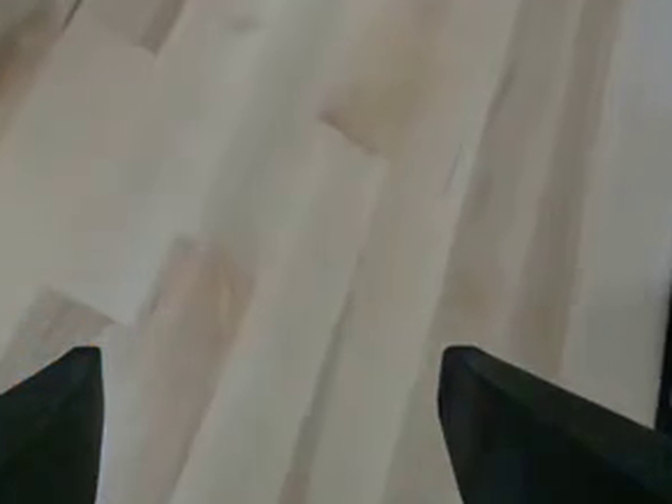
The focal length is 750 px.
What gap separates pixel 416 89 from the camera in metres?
0.42

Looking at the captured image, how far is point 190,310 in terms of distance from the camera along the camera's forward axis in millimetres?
326

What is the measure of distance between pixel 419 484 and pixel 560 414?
28.2 centimetres

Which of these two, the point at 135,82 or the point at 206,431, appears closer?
the point at 206,431

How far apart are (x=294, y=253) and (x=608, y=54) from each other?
268 mm

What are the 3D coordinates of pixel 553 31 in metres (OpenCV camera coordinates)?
(0.131, -0.136, 0.487)

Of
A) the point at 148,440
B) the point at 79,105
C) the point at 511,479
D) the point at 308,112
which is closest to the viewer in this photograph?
the point at 511,479

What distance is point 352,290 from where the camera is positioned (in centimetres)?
36.7

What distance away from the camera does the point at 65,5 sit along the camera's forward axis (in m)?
0.34

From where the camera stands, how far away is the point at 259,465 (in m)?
0.32

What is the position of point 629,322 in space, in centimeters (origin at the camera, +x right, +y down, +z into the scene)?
(15.8, 3.9, 44.3)

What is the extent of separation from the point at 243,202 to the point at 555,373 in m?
0.18

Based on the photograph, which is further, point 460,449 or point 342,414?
point 342,414

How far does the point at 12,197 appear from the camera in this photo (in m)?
0.30

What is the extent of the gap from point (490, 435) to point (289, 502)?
246mm

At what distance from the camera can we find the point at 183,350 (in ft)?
1.05

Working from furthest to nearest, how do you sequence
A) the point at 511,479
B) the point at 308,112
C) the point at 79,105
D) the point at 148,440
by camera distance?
the point at 308,112, the point at 79,105, the point at 148,440, the point at 511,479

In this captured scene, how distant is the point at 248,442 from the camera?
1.055 feet

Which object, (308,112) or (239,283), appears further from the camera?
(308,112)

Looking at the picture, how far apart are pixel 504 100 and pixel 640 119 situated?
10.2 centimetres

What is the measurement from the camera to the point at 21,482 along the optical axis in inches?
2.67

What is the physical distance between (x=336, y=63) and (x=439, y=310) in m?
0.14

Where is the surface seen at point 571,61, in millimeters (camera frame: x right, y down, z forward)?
(141, -117, 486)
